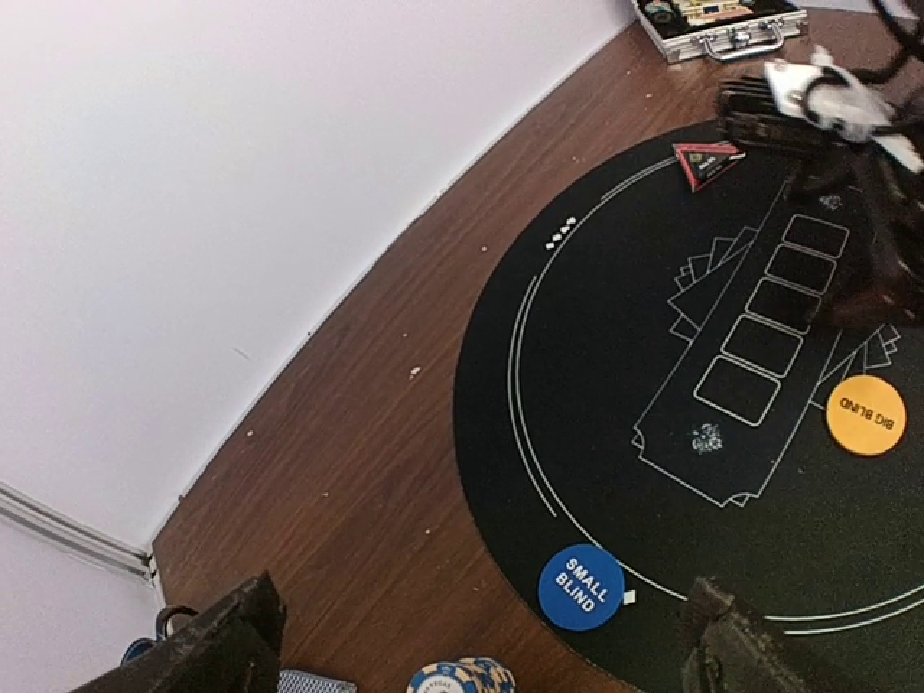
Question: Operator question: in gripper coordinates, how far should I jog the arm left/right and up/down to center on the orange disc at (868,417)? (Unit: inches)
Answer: 8.4 in right, 1.1 in down

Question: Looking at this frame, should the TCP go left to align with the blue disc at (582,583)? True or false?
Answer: false

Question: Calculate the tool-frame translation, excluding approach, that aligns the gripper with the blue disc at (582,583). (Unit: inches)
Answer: 2.2 in right, 4.9 in down

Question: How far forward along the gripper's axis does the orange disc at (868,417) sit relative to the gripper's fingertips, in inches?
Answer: approx. 4.5 in

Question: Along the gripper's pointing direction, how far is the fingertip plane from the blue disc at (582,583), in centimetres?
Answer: approx. 10.9 cm

